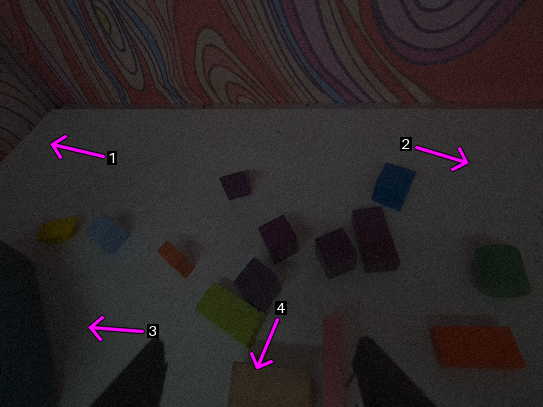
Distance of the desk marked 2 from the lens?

Estimated at 311 mm.

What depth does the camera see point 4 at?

About 204 mm from the camera.

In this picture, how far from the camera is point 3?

It's about 272 mm away.

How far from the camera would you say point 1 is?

It's 485 mm away.

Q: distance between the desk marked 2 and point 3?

approx 447 mm

